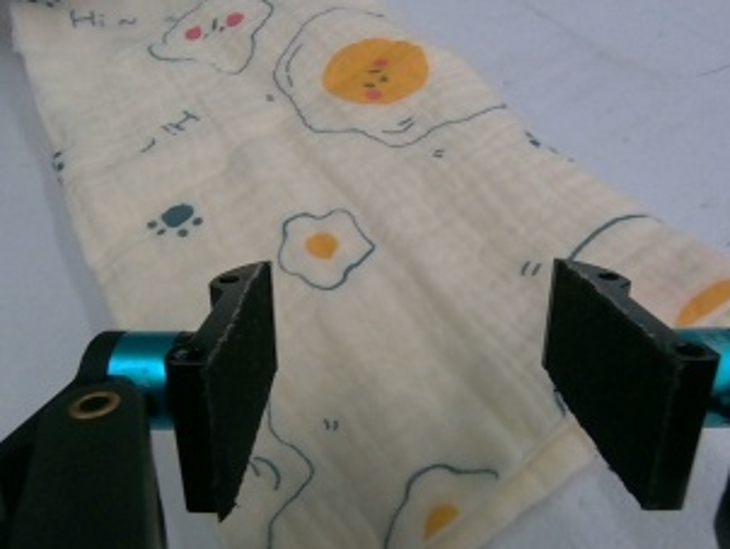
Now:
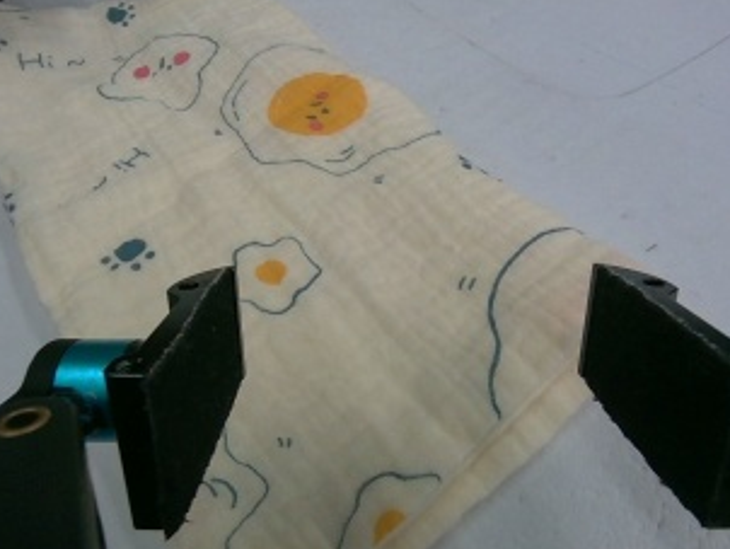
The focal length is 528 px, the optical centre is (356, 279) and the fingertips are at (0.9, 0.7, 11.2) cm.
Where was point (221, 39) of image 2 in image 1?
[276, 1]
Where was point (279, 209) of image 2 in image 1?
[332, 180]
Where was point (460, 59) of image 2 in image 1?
[528, 30]
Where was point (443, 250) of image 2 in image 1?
[506, 231]
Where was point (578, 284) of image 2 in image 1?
[656, 276]
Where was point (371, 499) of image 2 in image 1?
[421, 491]
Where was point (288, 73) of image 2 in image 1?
[346, 38]
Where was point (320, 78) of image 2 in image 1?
[379, 44]
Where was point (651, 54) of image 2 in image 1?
out of view
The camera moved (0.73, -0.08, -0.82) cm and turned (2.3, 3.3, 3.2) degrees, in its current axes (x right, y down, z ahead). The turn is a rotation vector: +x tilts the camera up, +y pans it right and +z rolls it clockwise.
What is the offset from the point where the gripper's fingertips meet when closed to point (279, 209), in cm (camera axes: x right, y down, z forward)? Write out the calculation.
In image 1: (332, 180)
Lens distortion: small
With the camera's turn undone = (332, 180) rotated by (-2.3, -3.3, -3.2) degrees = (297, 204)
Shift in x = 297 - 279 = 18 px
Pixels from centre = 297 - 356 = -59 px
Depth = (focal length * move right - pixels from centre * move ahead) / shift = (528 * 0.73 - (-59) * (-0.82)) / 18 = (385.44 - 48.38) / 18 = 337.06 / 18 = 18.7 cm
Right of the camera = (x - centre x) * depth / focal length = (279 - 356) * 18.7 / 528 = -2.7 cm
Down from the camera = (y - centre y) * depth / focal length = (209 - 279) * 18.7 / 528 = -2.5 cm
Offset = (right, down, depth) - fingertips = (-2.7, -2.5, 18.7) - (0.9, 0.7, 11.2) = (-3.6, -3.2, 7.5) cm
If I closed now, would that point be between the fingertips? no
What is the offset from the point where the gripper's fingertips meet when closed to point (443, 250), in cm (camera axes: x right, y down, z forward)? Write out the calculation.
In image 1: (506, 231)
Lens distortion: small
With the camera's turn undone = (506, 231) rotated by (-2.3, -3.3, -3.2) degrees = (471, 246)
Shift in x = 471 - 443 = 28 px
Pixels from centre = 471 - 356 = 115 px
Depth = (focal length * move right - pixels from centre * move ahead) / shift = (528 * 0.73 - 115 * (-0.82)) / 28 = (385.44 - (-94.3)) / 28 = 479.74 / 28 = 17.1 cm
Right of the camera = (x - centre x) * depth / focal length = (443 - 356) * 17.1 / 528 = 2.8 cm
Down from the camera = (y - centre y) * depth / focal length = (250 - 279) * 17.1 / 528 = -0.9 cm
Offset = (right, down, depth) - fingertips = (2.8, -0.9, 17.1) - (0.9, 0.7, 11.2) = (1.9, -1.6, 5.9) cm
If I closed now, would that point be between the fingertips? no
